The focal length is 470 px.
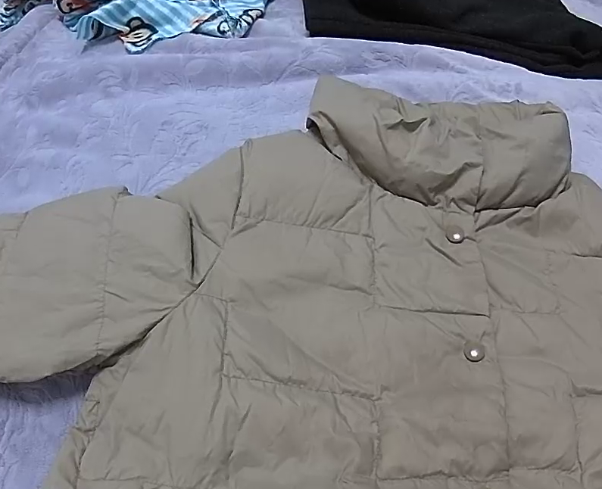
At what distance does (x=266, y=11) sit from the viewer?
63.2 centimetres

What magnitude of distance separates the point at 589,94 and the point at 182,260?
57.3cm

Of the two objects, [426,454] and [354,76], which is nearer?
[426,454]

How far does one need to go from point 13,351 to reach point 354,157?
0.302 meters

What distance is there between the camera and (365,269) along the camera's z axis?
0.341 meters

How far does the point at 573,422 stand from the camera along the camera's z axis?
0.867 feet

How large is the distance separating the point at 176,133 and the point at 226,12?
245mm

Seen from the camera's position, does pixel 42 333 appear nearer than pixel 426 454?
No

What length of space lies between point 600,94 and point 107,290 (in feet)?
2.163

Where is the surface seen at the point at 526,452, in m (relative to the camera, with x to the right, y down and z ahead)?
(0.148, 0.124, 0.254)

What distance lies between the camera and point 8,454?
26.0 cm

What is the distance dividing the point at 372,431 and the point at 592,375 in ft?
0.574

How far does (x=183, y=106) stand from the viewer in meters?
0.475

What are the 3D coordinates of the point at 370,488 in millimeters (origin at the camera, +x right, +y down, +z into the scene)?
(41, 135, 236)

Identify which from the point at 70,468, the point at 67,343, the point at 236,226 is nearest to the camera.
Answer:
the point at 70,468

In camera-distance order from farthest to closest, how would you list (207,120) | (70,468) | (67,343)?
(207,120), (67,343), (70,468)

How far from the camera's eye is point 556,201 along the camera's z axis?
0.368 meters

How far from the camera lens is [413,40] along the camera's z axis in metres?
0.561

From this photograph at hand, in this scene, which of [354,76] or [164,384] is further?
[354,76]

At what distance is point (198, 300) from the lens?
1.017 ft

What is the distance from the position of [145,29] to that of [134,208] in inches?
14.18

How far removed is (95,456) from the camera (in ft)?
0.823

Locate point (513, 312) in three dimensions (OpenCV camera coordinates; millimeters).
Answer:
(159, 44, 325)
